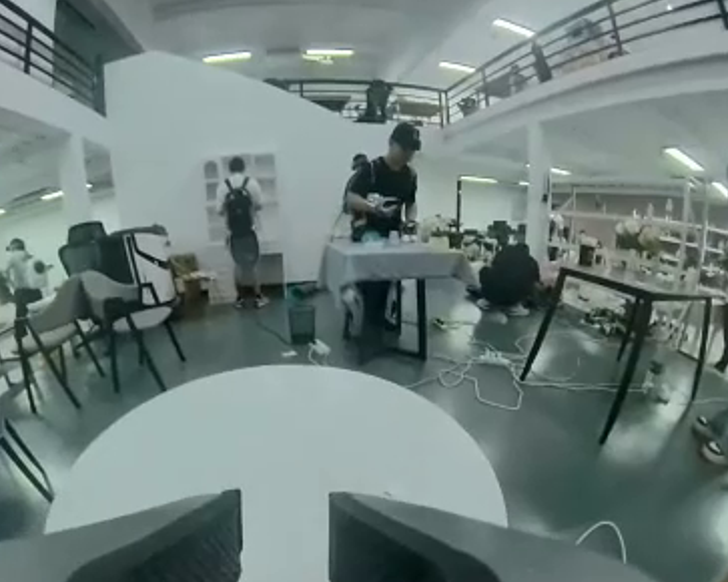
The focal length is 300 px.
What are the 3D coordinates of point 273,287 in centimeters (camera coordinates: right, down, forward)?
(-137.1, -6.9, 458.7)

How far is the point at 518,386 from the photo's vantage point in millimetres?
2155

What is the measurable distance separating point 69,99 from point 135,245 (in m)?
2.259

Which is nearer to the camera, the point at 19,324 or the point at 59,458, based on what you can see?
the point at 59,458

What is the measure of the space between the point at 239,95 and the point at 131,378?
4.342 metres

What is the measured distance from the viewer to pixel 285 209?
181.49 inches

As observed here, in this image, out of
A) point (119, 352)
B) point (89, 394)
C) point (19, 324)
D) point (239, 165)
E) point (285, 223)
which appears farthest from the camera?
point (285, 223)

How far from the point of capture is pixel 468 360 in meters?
2.531

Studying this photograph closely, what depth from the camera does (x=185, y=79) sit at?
3.755 metres

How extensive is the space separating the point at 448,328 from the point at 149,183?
453.7 centimetres

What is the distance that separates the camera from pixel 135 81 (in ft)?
11.429

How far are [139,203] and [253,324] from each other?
284.7 cm

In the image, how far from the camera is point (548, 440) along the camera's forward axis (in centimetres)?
158.9

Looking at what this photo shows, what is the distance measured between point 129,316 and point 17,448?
108.5 centimetres

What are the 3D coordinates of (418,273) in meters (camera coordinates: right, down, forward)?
(0.339, -0.108, 1.989)

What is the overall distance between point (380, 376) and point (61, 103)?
4641mm

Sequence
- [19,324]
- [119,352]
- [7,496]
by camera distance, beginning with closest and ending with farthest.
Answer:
[7,496], [19,324], [119,352]

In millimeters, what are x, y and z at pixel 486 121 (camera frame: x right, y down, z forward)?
(2452, -3250, 5829)

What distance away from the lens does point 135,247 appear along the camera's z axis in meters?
2.786

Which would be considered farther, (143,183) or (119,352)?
(143,183)

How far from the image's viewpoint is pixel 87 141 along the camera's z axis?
295.3 cm

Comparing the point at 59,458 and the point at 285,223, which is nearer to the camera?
the point at 59,458

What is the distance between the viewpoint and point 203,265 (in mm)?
4143
